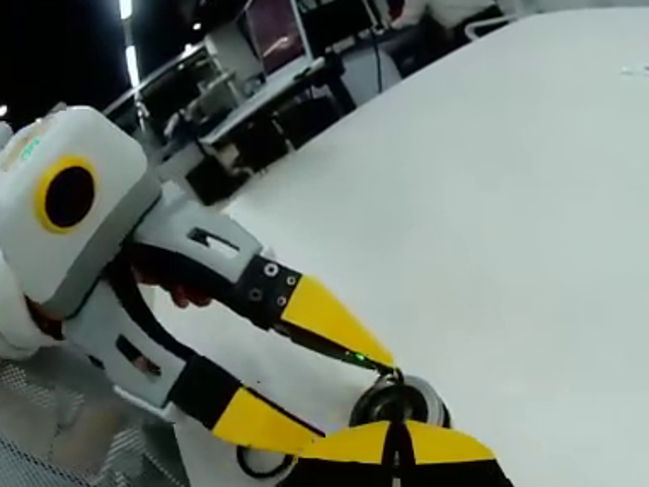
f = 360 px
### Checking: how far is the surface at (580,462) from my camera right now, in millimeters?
90 mm.

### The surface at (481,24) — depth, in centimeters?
151.2 cm.

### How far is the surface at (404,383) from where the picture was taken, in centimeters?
14.1 cm.

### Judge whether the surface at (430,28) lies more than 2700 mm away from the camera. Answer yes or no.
No.

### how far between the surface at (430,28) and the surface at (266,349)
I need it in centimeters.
208.1 cm.

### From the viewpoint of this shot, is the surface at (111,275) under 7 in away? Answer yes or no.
Yes.

